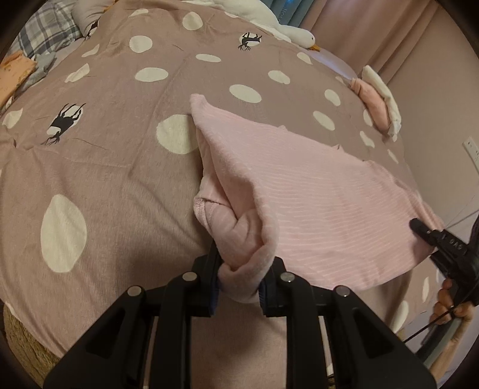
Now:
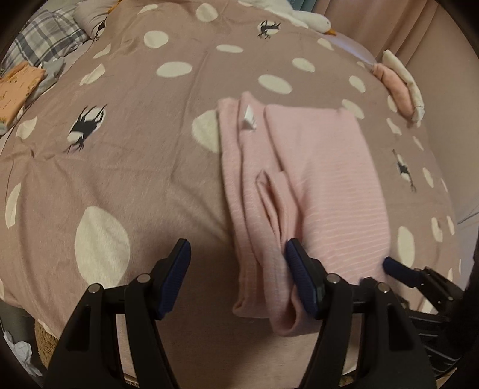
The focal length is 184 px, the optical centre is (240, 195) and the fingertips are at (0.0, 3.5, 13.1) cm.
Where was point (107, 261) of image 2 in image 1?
[66, 246]
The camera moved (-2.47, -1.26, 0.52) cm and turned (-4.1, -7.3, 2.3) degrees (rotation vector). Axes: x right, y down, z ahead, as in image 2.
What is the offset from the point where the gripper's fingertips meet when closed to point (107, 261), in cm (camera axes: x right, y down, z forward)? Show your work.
In image 1: (66, 246)
Lens distortion: too large to triangulate
Estimated depth ≈ 11.4 cm
Right of the camera ≈ -10.8 cm
Down from the camera ≈ 5.4 cm
Offset = (right, down, depth) − fingertips = (-10.8, 5.4, 11.4) − (0.0, 3.5, 13.1) = (-10.8, 1.9, -1.7) cm
Between the fingers? no
